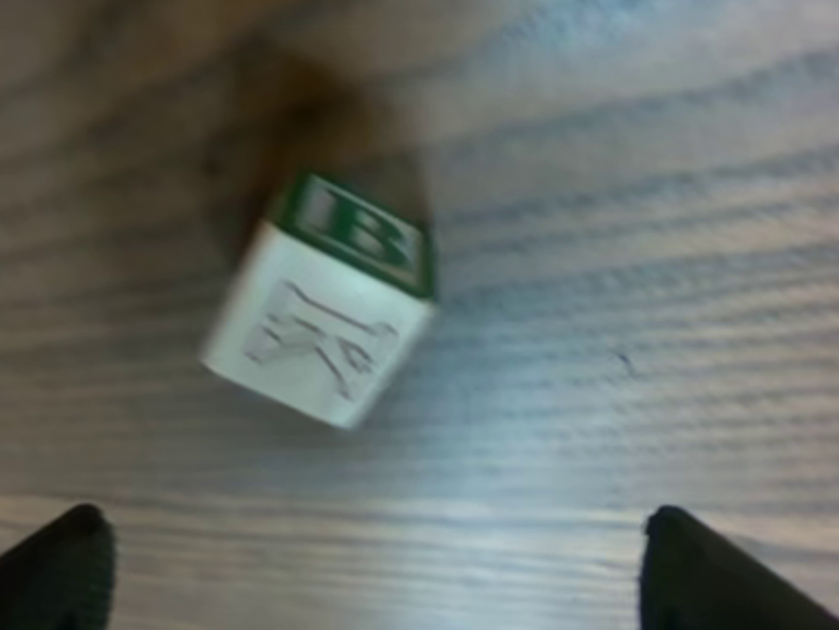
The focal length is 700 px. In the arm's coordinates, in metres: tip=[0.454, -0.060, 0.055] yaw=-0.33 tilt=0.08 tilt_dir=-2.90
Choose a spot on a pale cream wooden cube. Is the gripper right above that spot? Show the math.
Pale cream wooden cube: pixel (328, 309)
Where the gripper would land: (374, 409)
Gap right in the image ≈ -0.008 m
Gap up in the image ≈ 0.020 m
Image right, in the arm's axes = (cos(yaw), sin(yaw)) = (cos(-0.33), sin(-0.33)) = (0.946, -0.324)
Image up, in the arm's axes = (-sin(yaw), cos(yaw)) = (0.324, 0.946)
Move = gap right × image right + gap up × image up = -0.008 × (0.946, -0.324) + 0.020 × (0.324, 0.946) = (-0.001, 0.022) m
Target = tip + move = (0.454, -0.060) + (-0.001, 0.022) = (0.453, -0.038) m
Distance to move = √((-0.001)² + 0.022²) = 0.022 m
Lined up (within 0.02 m)? 0.022 ≥ 0.02, so no
